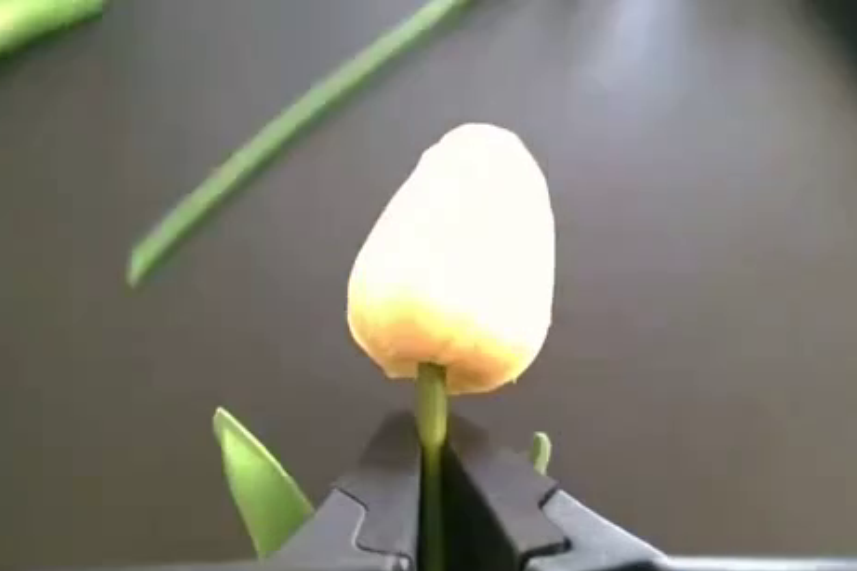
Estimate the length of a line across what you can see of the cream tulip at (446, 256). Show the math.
True size ≈ 3.2 cm
Edges: (359, 252), (554, 263)
Apparent size = √((554 - 359)² + (263 - 252)²) = 195 px
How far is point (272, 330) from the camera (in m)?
0.217
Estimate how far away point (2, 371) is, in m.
0.214
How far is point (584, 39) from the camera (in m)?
0.268
